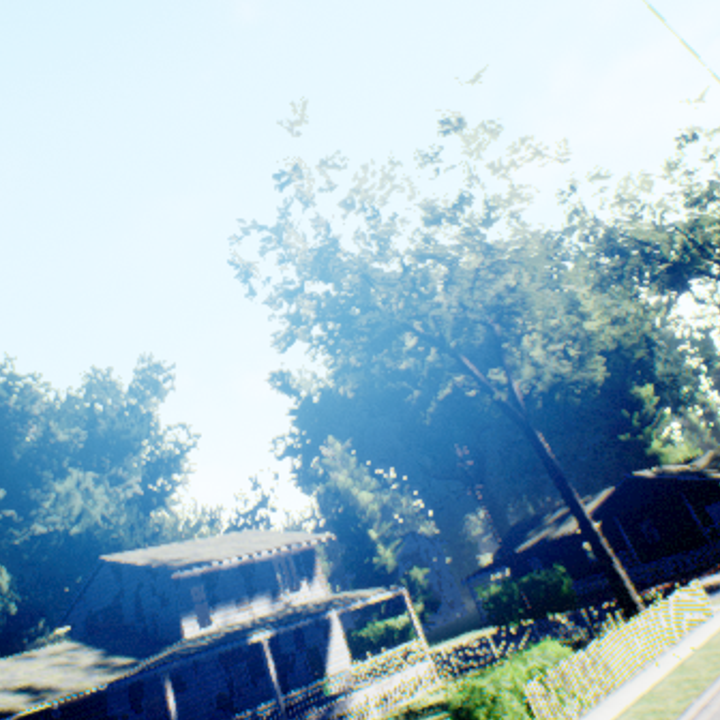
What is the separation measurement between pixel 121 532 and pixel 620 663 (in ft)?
106

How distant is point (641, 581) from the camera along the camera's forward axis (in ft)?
183

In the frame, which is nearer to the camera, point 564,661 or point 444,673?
point 564,661

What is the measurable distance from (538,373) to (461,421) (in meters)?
52.3

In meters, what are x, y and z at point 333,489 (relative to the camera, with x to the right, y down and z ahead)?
(-3.11, 11.72, 67.14)

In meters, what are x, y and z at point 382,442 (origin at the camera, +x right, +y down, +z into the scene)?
(1.84, 9.16, 84.07)

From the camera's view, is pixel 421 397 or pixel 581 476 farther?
pixel 581 476

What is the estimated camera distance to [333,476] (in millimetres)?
70193

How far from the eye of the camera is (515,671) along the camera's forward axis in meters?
19.9

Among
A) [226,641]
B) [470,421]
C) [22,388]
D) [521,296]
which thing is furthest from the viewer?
[470,421]

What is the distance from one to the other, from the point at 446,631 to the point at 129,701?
160ft

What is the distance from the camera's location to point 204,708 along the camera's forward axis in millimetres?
32321

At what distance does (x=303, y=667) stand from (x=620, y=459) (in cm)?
5422

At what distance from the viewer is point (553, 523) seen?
66.3 metres

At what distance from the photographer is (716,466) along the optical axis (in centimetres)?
5881

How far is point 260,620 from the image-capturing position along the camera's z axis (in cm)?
3408

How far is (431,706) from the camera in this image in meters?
30.9

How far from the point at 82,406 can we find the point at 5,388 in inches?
256

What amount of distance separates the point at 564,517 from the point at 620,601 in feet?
122

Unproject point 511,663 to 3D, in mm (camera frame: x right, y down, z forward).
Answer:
(3695, 7826, 20773)

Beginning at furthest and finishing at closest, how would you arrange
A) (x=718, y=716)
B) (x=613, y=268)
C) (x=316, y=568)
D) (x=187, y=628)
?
(x=613, y=268) → (x=316, y=568) → (x=187, y=628) → (x=718, y=716)

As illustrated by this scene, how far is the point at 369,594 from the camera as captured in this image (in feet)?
119

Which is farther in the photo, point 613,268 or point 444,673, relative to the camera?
point 613,268
